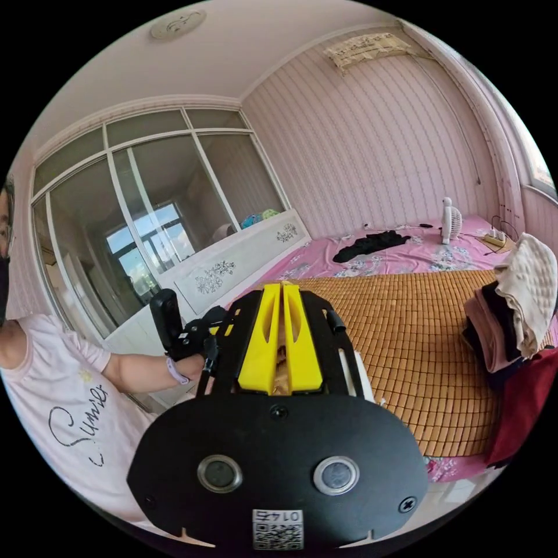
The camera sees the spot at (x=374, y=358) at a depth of 0.51 m.
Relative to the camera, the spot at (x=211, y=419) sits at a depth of 0.04 m.
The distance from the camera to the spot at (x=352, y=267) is 1.22 m.
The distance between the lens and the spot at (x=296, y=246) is 2.28 m.
